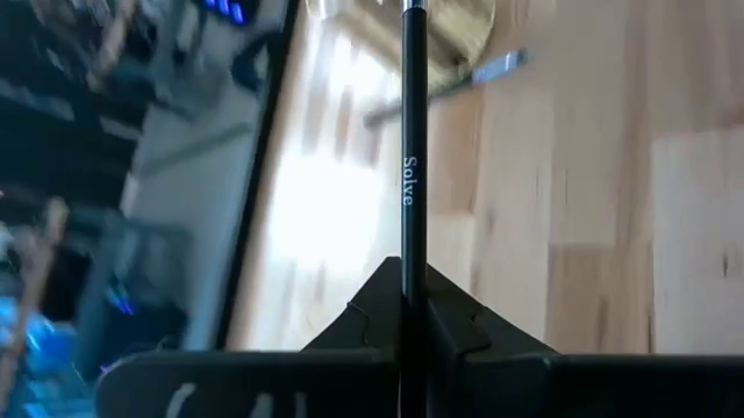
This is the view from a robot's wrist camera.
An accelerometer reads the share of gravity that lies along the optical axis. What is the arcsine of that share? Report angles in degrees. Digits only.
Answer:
42
